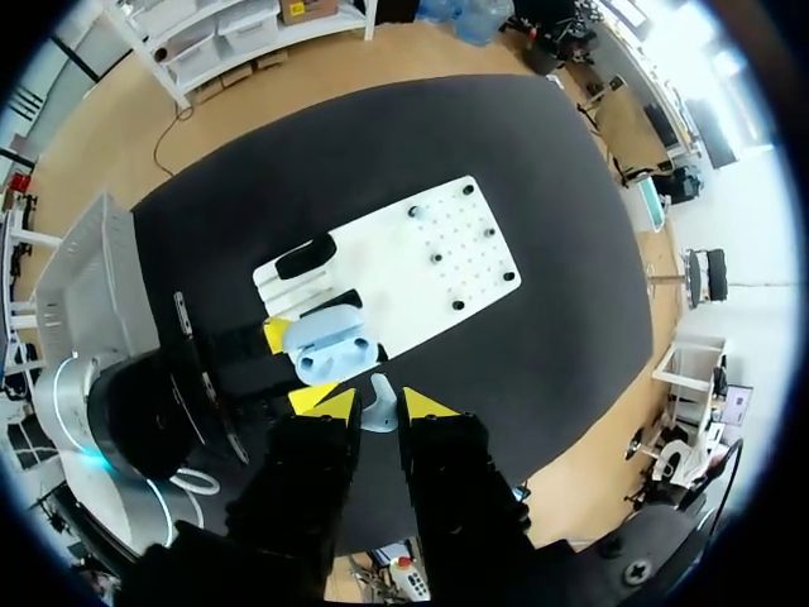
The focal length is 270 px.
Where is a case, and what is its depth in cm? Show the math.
Location: (325, 347)
Opposite edges: (293, 364), (365, 328)
Span in the image = √((365 − 293)² + (364 − 328)²) = 80 px
Physical span ≈ 4.8 cm
Distance from the camera = focal length × physical span ÷ span in the image = 270 × 4.8 ÷ 80 = 16.2 cm
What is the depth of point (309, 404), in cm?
15.6
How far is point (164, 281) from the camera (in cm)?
26.6
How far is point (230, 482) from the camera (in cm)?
27.2
